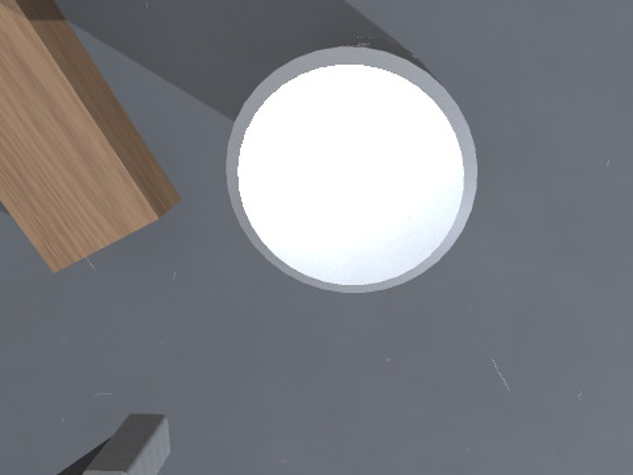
Which sits nearest the claw tips: the block at <60, 136> or the can at <352, 166>?
Answer: The can.
Tell me whether the jaws would still fall short of the spot at <86, 86> once pushed 25 centimetres along their axis. Answer yes or no.
Answer: No.
What side-to-side motion aligns the claw with the spot at <86, 86>?
Answer: Left: 12.9 centimetres.
How far across, left or right, is the spot at <178, 331> from the jaws?
Answer: Left: 11.2 centimetres.
Would you need to slide right to line up with the spot at <256, 432>? Answer yes or no.
Answer: No.
For pointing straight at the spot at <86, 86>, is the needed shift up or down in the camera frame?
Answer: Up.
